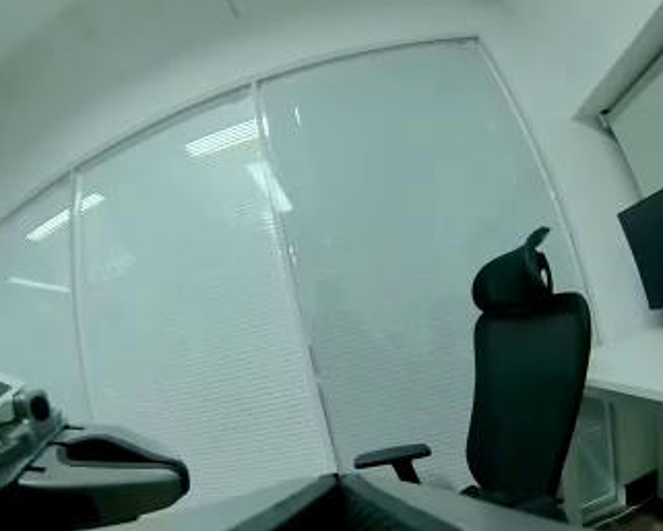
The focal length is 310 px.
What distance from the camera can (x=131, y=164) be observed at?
62.72 inches

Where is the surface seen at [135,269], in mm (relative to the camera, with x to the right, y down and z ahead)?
(-973, -6, 1418)

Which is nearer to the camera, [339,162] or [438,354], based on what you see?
[438,354]

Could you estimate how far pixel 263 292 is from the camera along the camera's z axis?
1.309m

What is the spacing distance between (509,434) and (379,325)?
66.6 cm

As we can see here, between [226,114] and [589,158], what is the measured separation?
6.128 feet

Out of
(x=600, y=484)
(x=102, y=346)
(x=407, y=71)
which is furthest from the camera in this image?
(x=407, y=71)

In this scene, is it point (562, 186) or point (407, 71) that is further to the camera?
point (407, 71)

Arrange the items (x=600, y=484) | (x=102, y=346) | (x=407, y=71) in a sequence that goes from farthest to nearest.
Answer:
1. (x=407, y=71)
2. (x=102, y=346)
3. (x=600, y=484)

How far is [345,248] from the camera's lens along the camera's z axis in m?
1.319

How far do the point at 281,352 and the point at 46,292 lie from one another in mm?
1510

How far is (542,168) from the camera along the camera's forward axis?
1323mm

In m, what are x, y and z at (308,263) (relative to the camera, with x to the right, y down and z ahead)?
(-0.096, -0.010, 1.320)

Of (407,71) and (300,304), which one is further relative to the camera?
(407,71)

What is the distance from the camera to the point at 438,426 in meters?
1.089

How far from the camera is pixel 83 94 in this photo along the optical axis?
180.9cm

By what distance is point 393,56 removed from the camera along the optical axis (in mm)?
1572

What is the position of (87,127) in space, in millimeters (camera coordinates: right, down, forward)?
(-1572, -962, 1718)

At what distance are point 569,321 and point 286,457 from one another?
1125 millimetres

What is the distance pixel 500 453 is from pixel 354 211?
3.469 feet

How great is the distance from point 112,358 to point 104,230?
2.274 ft

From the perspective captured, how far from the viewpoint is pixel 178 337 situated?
1301mm

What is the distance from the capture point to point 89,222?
1537 millimetres
